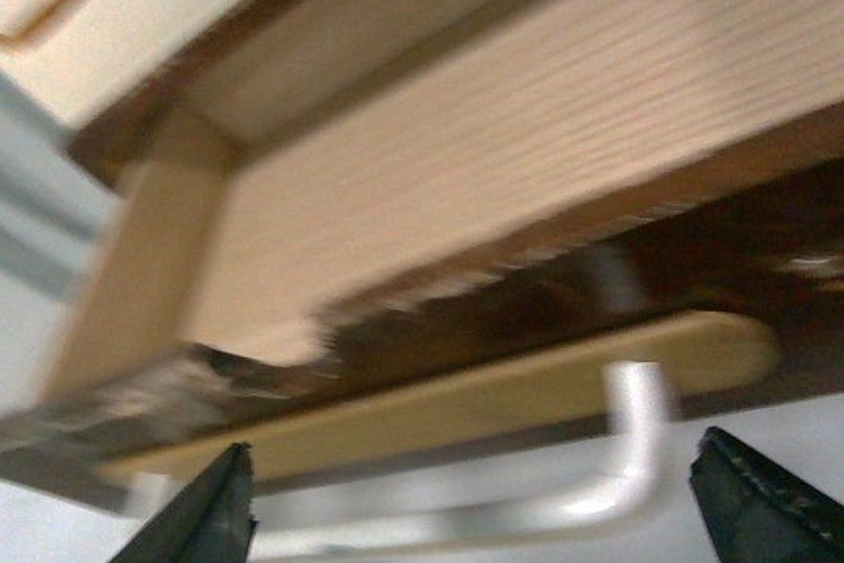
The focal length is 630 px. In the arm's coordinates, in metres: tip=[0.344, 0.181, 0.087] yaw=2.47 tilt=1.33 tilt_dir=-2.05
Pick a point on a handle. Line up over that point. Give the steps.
Handle: at (625, 486)
Spot straight below the gripper: (544, 521)
Offset right in the image ≈ 0.017 m
Offset up in the image ≈ 0.001 m
Image right, in the arm's axes = (cos(yaw), sin(yaw)) = (cos(2.47), sin(2.47)) = (-0.783, 0.622)
Image up, in the arm's axes = (-sin(yaw), cos(yaw)) = (-0.622, -0.783)
Move = offset right × image right + offset up × image up = 0.017 × (-0.783, 0.622) + 0.001 × (-0.622, -0.783) = (-0.014, 0.010) m
Goal = tip + move = (0.344, 0.181) + (-0.014, 0.010) = (0.330, 0.191) m
Distance to move = √((-0.014)² + 0.010²) = 0.017 m
Lined up already (within 0.02 m)? 0.017 < 0.02, so yes
